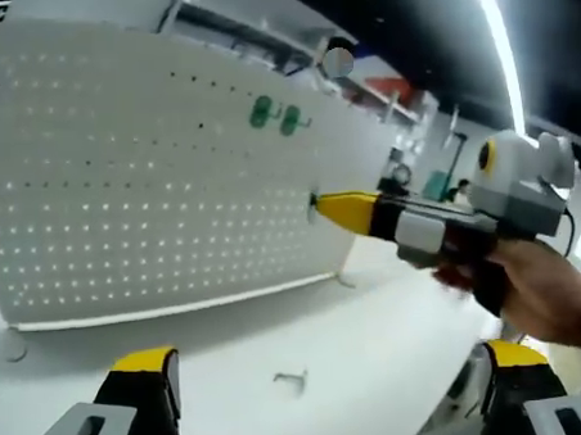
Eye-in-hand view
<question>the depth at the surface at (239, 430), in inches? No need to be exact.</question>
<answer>Roughly 9 in.</answer>
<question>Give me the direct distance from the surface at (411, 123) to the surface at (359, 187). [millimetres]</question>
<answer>I get 4416 mm.</answer>
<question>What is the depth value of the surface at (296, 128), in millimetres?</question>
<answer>I'd estimate 387 mm.</answer>
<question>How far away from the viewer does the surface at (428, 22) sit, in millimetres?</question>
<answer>Its depth is about 2342 mm.</answer>
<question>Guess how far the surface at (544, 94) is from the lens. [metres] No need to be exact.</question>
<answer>Looks like 2.29 m.</answer>
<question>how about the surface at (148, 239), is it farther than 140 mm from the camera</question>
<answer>yep</answer>
